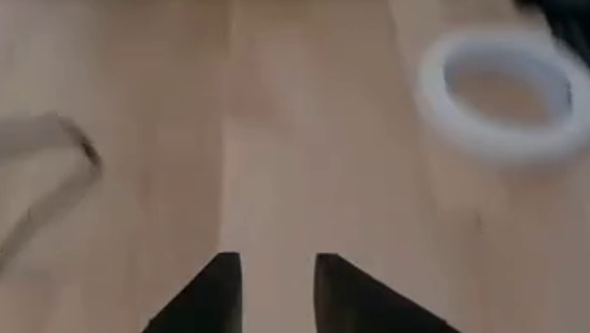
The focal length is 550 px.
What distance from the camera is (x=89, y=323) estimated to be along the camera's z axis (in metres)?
0.279

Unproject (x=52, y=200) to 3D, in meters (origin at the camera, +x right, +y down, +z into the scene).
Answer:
(-0.150, 0.021, 0.324)

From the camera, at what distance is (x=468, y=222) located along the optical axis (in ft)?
1.096

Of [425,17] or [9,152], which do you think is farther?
[425,17]

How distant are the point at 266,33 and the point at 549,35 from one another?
21.4 cm

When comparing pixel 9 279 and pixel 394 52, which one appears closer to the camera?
pixel 9 279

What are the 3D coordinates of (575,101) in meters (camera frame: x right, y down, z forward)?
(0.175, -0.041, 0.373)

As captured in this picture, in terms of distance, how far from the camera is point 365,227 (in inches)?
12.94

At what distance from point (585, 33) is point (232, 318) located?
0.459 meters

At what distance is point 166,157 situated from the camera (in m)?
0.352

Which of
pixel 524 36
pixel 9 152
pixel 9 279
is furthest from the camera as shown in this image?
pixel 524 36

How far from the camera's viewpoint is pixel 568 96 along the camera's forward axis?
1.248 feet

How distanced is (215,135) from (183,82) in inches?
2.19

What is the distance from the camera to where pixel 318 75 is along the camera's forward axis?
404mm

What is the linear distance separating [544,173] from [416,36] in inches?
5.58

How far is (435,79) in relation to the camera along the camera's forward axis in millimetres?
380

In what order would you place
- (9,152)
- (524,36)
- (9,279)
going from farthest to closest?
1. (524,36)
2. (9,152)
3. (9,279)

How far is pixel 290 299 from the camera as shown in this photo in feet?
0.978

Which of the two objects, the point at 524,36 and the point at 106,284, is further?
the point at 524,36

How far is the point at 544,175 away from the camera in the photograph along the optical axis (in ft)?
1.174

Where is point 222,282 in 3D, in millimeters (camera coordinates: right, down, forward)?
(-12, 19, 88)

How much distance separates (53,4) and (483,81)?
342mm

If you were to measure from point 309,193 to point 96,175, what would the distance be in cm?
13.5
